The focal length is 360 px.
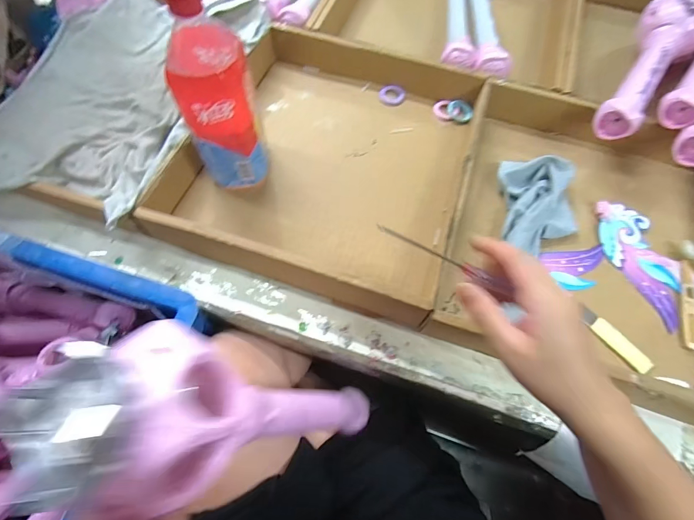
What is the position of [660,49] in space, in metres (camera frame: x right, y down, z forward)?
(0.446, -0.300, 0.515)

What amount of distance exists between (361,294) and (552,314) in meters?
0.209

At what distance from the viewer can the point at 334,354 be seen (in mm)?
403

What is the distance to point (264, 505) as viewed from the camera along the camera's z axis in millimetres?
351

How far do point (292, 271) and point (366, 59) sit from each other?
35.9 cm

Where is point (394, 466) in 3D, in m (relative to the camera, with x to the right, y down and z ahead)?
(0.056, 0.244, 0.428)

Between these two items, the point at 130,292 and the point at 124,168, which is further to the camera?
the point at 124,168

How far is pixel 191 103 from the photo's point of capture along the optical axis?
35.7cm

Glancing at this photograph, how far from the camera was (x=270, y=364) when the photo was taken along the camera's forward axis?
42.5cm

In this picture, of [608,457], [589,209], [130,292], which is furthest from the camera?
[589,209]

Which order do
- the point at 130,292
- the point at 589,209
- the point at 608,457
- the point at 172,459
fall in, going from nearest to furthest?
1. the point at 172,459
2. the point at 608,457
3. the point at 130,292
4. the point at 589,209

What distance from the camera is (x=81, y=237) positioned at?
1.478ft

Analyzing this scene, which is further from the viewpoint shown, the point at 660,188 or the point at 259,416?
the point at 660,188

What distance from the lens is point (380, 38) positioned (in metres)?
0.611

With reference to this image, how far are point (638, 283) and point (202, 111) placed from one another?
21.13 inches

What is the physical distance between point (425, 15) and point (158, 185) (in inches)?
21.03

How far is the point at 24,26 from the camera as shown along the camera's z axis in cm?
53.2

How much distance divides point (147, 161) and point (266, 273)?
203 millimetres

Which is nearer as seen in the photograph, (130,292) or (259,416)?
(259,416)

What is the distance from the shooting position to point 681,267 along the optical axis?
44.7 cm

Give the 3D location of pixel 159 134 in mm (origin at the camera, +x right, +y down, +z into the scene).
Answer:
(-237, -159, 460)

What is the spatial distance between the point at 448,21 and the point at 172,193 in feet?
1.747

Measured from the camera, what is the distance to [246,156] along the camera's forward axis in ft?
1.415
